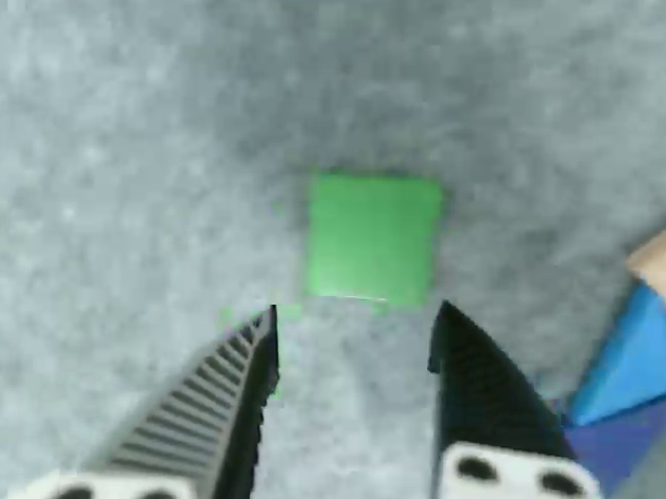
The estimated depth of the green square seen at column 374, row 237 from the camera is 13.9 centimetres.
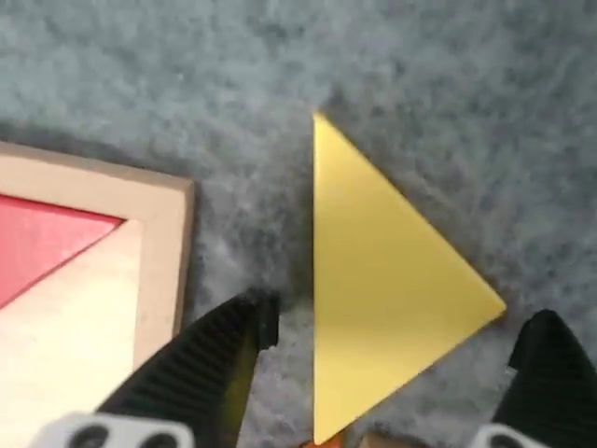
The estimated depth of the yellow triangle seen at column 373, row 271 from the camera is 10.3 centimetres.
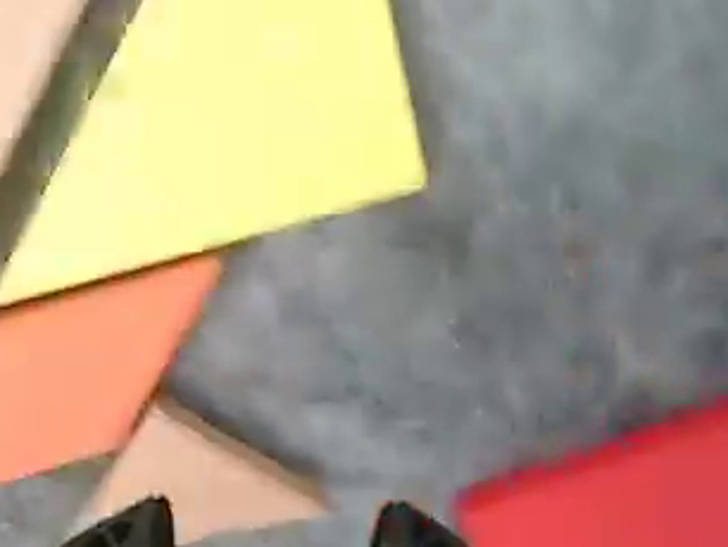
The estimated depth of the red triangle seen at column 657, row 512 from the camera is 17.8 centimetres.
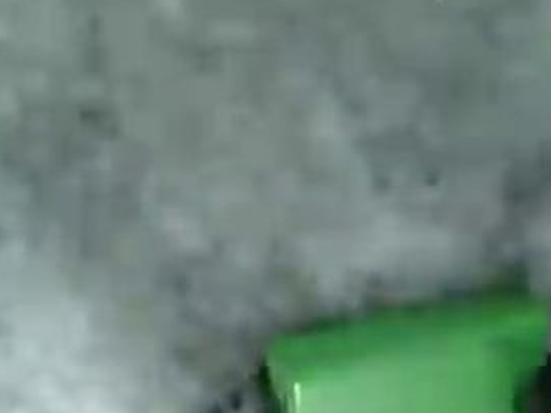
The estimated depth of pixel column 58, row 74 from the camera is 9.0 centimetres.
